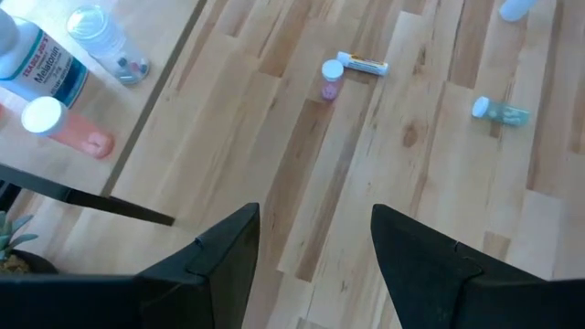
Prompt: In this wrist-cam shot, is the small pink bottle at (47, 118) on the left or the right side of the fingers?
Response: Should be left.

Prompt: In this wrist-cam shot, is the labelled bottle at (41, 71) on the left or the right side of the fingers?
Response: Should be left.

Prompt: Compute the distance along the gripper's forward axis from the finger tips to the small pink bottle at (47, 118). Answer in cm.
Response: About 9.3 cm along the axis.

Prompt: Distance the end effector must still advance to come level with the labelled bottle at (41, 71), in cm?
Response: It's 13.7 cm.

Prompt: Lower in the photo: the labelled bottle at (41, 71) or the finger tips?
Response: In the photo, the finger tips appear lower than the labelled bottle at (41, 71).

